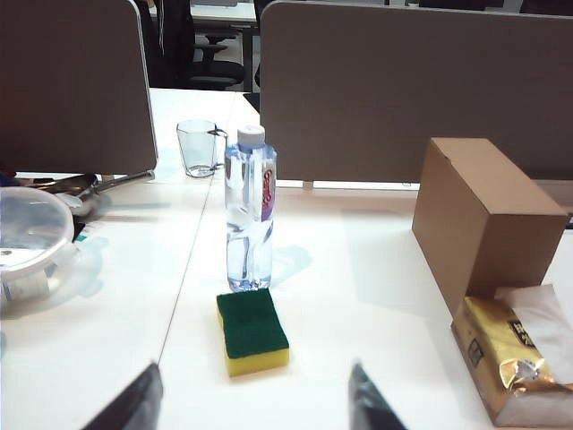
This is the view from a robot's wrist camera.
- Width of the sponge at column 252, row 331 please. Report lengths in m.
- 0.066 m
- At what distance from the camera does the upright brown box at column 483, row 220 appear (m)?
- 0.460 m
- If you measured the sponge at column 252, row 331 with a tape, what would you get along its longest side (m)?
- 0.102 m
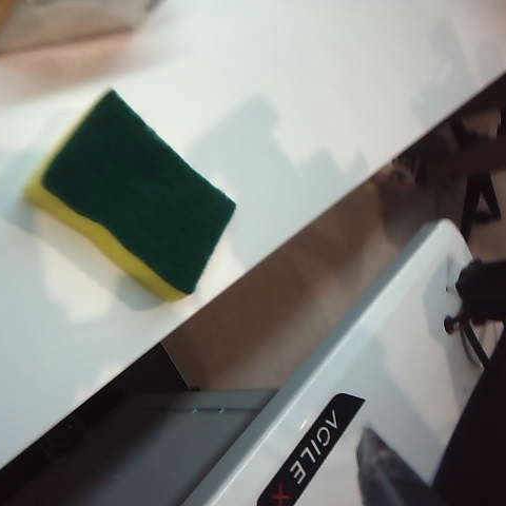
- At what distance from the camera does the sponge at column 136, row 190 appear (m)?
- 0.256 m
